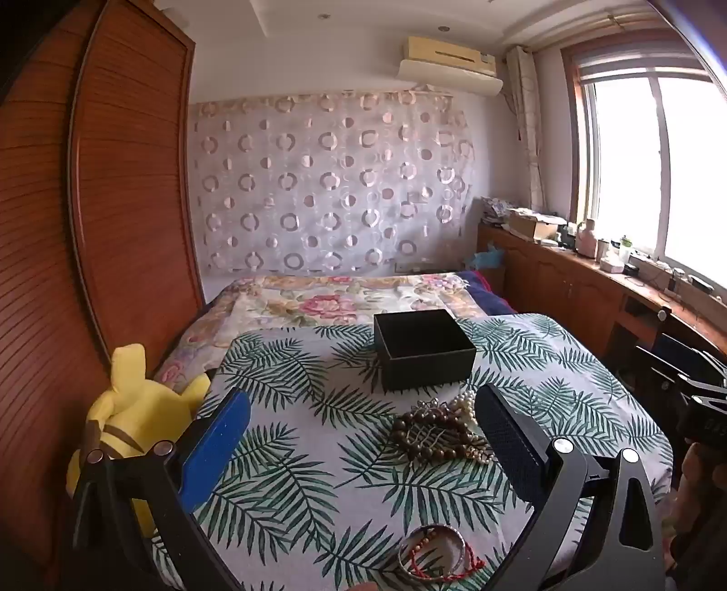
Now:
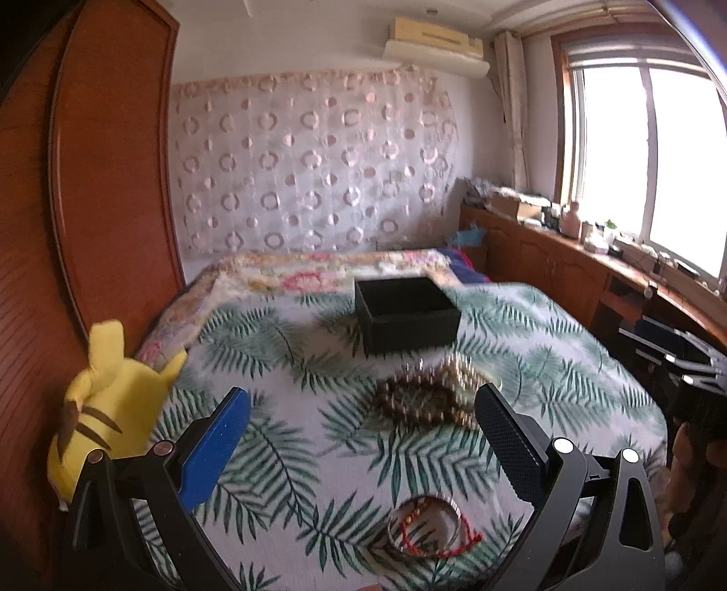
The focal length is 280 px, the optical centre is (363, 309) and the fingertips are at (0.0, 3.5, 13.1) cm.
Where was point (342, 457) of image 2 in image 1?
[359, 489]
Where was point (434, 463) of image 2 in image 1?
[444, 496]
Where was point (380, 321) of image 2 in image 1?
[398, 358]
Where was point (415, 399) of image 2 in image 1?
[429, 435]
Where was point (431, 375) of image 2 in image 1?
[445, 411]
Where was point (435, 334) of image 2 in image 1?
[450, 371]
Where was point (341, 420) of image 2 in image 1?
[359, 454]
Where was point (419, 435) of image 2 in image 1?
[431, 470]
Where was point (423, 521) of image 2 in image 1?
[431, 549]
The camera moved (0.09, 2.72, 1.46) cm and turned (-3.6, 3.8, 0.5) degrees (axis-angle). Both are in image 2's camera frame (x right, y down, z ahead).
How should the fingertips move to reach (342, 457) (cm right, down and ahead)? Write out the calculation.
Same point in image 1: (359, 489)
Lens distortion: too large to triangulate
Estimated depth ≈ 23.8 cm
Right of the camera ≈ -2.0 cm
Down from the camera ≈ 14.0 cm
Offset = (right, down, depth) − fingertips = (-2.0, 14.0, 23.8) − (0.0, 3.5, 13.1) = (-2.0, 10.5, 10.7) cm
Would closing now pinch that exact spot? no
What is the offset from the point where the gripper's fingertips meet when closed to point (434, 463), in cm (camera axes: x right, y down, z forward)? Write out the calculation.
Same point in image 1: (444, 496)
Lens distortion: too large to triangulate
Estimated depth ≈ 23.0 cm
Right of the camera ≈ 6.7 cm
Down from the camera ≈ 14.6 cm
Offset = (right, down, depth) − fingertips = (6.7, 14.6, 23.0) − (0.0, 3.5, 13.1) = (6.7, 11.1, 9.9) cm
Would closing now pinch that exact spot? no
